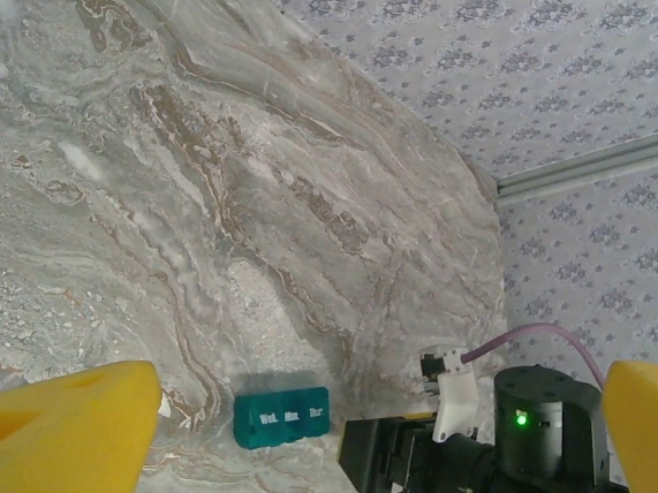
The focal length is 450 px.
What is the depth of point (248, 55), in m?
0.456
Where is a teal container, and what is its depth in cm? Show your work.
Position in the image: (282, 417)
Opposite edges: (279, 392), (284, 443)
Size in the image = √((284 − 279)² + (443 − 392)²) = 51 px
Actual size ≈ 3.8 cm
Distance from the camera = focal length × actual size / size in the image = 450 × 3.8 / 51 = 33.5 cm
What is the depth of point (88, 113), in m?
0.325
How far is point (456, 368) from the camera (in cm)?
38.9
